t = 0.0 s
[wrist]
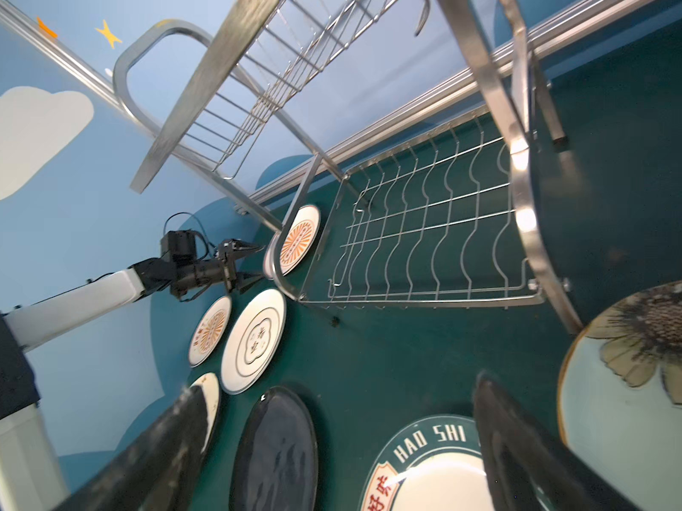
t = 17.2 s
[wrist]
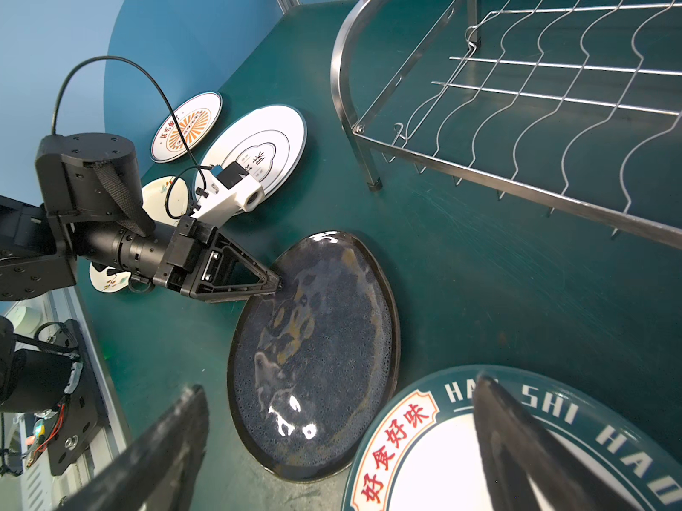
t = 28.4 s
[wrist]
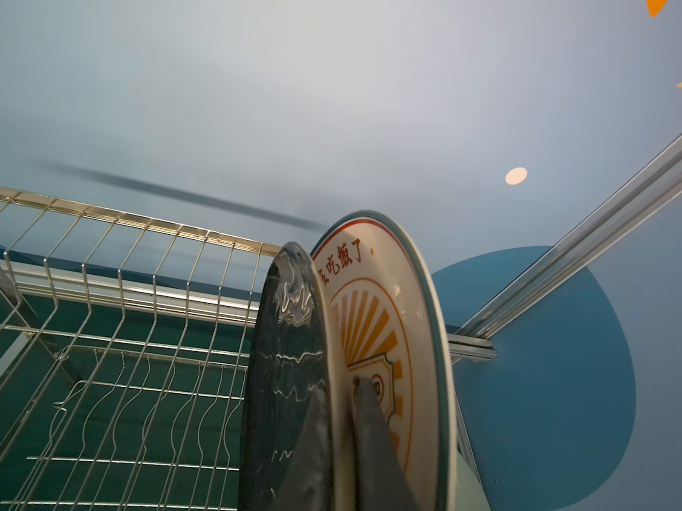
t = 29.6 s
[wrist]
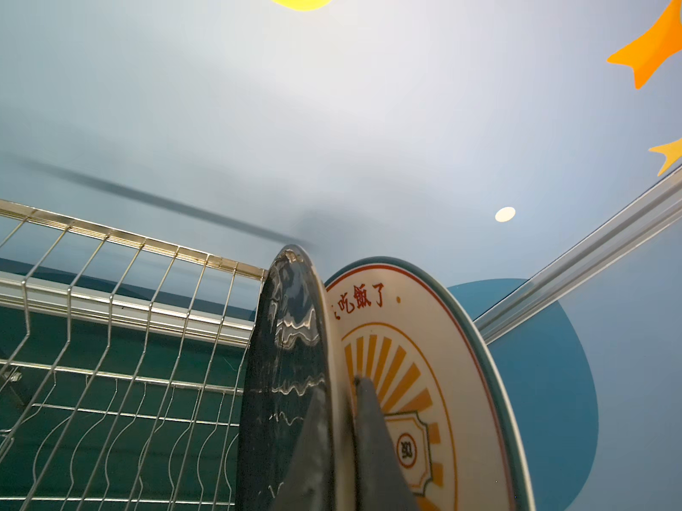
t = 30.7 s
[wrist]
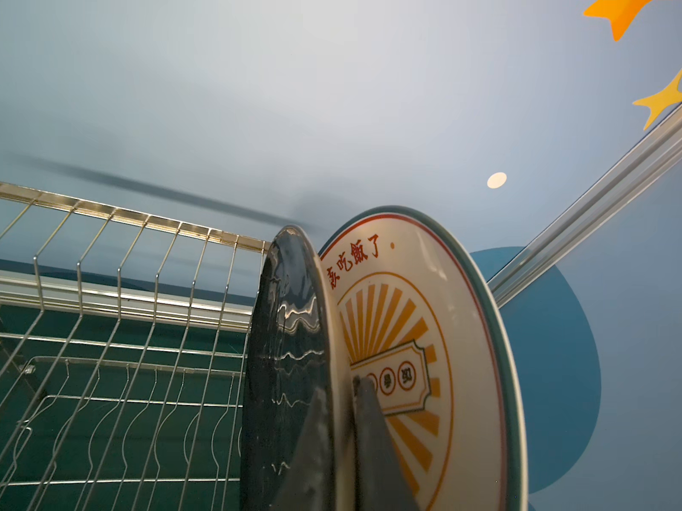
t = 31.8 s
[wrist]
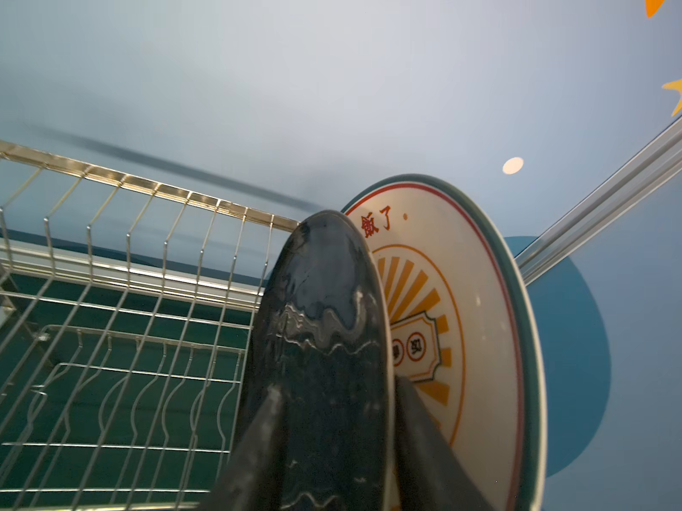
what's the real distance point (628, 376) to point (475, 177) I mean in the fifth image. I get 31.4 centimeters.
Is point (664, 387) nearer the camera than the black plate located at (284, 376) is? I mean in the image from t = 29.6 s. No.
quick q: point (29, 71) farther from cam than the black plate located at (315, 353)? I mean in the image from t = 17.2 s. Yes.
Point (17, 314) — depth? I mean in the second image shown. The depth is 45.8 centimeters.
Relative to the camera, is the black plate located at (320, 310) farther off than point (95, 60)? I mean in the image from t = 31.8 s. No.
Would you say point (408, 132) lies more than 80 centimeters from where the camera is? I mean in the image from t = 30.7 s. No.
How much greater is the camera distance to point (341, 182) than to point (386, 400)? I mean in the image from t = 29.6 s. 16.9 centimeters, approximately.
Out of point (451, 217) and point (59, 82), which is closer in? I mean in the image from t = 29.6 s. Closer: point (59, 82)
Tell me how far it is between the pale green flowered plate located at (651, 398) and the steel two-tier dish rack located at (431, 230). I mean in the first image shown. ~26.1 centimeters
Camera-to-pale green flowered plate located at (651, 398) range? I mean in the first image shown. The pale green flowered plate located at (651, 398) sits about 21.3 centimeters away.
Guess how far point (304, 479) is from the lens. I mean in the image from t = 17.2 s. Somewhere near 23.5 centimeters.
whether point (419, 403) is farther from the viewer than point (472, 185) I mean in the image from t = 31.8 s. No.
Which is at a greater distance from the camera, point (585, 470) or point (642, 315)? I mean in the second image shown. The more distant is point (642, 315).
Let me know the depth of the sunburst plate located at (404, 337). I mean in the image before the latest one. Roughly 15.1 centimeters from the viewpoint.
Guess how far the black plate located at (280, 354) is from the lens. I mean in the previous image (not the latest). Around 15.3 centimeters.
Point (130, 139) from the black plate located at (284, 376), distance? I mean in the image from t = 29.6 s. About 29.5 centimeters, straight-line.
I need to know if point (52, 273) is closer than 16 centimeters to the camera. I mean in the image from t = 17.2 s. No.
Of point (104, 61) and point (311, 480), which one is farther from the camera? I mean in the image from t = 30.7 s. The more distant is point (104, 61).
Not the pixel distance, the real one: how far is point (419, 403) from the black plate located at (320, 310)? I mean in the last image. Around 5.3 centimeters.
